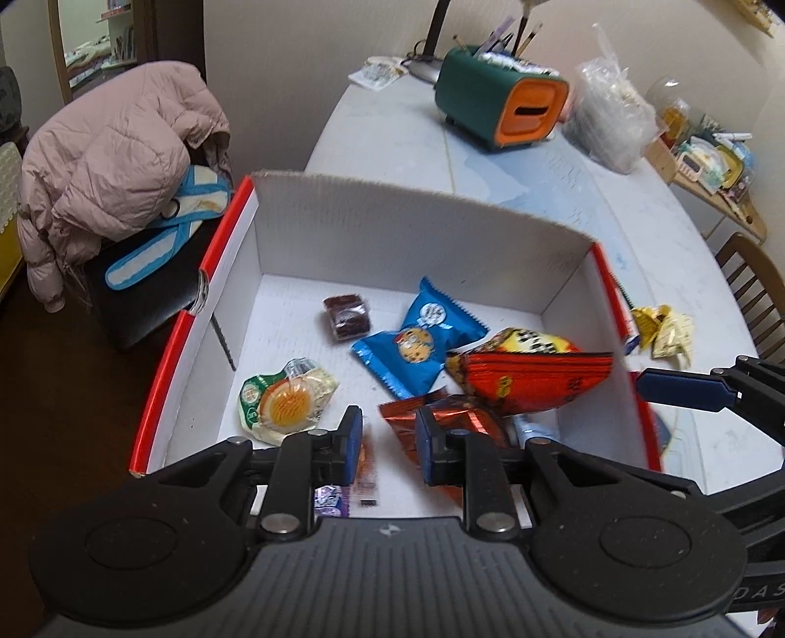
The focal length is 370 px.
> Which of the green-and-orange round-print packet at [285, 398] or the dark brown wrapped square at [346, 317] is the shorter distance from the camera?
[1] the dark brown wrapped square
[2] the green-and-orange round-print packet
2
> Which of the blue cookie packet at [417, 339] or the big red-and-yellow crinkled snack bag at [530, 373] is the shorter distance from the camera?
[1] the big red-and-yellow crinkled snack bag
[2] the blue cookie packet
1
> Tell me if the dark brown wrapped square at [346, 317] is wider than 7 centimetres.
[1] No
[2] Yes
1
